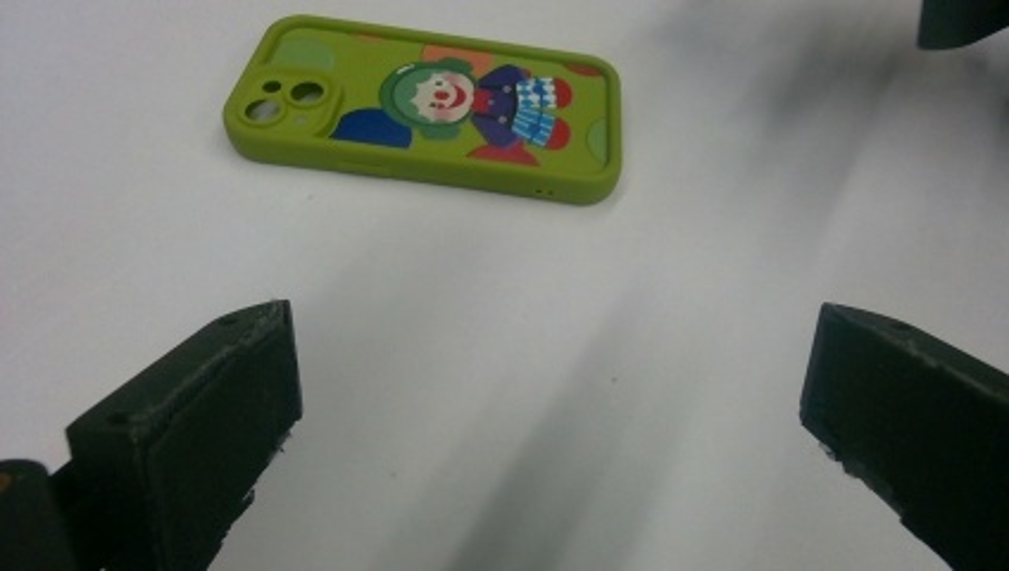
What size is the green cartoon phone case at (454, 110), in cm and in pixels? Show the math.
Physical size ≈ 15.0 cm
Opposite edges: (240, 82), (620, 133)
Size in the image = √((620 − 240)² + (133 − 82)²) = 383 px
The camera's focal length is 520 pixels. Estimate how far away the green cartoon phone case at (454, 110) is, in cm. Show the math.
Distance = focal length × physical size / size in the image = 520 × 15.0 / 383 = 20.4 cm
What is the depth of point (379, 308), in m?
0.171
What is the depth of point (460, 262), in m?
0.182
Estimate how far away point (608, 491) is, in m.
0.149
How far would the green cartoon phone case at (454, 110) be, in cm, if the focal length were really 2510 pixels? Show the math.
Distance = focal length × physical size / size in the image = 2510 × 15.0 / 383 = 98.3 cm
